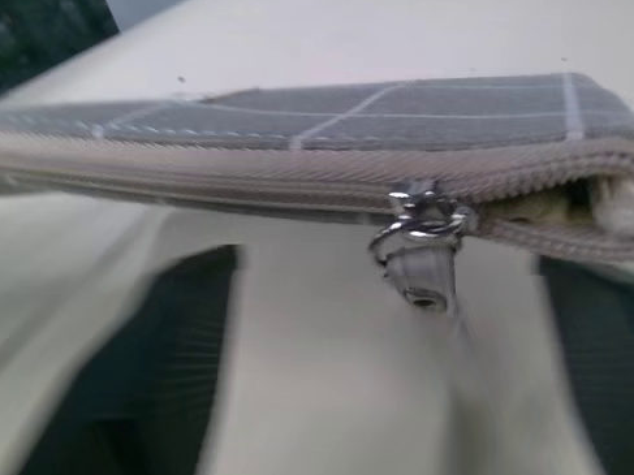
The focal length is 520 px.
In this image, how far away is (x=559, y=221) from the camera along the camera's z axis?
0.090 m

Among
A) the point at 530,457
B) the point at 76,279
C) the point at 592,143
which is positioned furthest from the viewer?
the point at 76,279

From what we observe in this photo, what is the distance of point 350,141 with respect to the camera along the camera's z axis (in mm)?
103

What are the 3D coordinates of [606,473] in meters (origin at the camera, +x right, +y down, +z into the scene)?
(0.042, 0.034, 0.072)

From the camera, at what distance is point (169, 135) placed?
11.9 centimetres

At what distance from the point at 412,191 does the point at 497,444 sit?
0.282ft

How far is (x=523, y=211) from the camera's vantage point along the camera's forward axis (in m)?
0.091

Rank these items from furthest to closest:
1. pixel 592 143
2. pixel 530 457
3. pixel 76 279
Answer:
pixel 76 279, pixel 530 457, pixel 592 143

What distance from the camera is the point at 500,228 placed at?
0.092 m

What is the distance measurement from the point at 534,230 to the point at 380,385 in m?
0.085

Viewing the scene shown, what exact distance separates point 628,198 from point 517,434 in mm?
81

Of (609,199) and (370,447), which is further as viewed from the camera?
(370,447)

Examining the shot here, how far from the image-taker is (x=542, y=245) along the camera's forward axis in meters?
0.090

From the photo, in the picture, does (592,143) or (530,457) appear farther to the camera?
(530,457)

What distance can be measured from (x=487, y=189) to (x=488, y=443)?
85mm

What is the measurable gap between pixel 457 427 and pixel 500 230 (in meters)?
0.076

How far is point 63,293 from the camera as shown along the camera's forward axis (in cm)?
25.3

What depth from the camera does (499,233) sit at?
92 millimetres

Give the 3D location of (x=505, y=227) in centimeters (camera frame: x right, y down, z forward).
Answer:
(3.4, -0.2, 9.2)

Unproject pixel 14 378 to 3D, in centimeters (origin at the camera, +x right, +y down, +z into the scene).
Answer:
(-12.5, 5.8, 21.6)

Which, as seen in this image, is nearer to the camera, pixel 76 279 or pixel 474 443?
pixel 474 443

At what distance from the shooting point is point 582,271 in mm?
83
